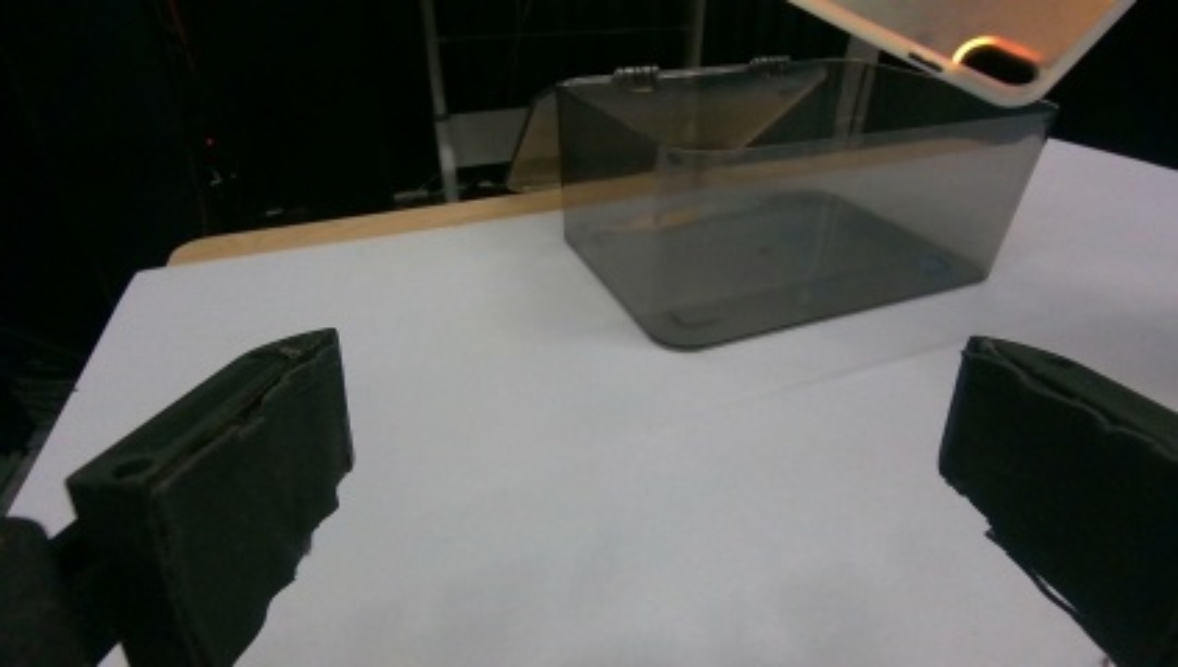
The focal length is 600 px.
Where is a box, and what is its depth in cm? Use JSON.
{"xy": [790, 193], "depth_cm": 26.3}
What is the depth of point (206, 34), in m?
1.509
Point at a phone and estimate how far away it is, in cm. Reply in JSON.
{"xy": [998, 48], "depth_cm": 23.0}
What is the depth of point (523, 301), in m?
0.335
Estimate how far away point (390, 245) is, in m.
0.397
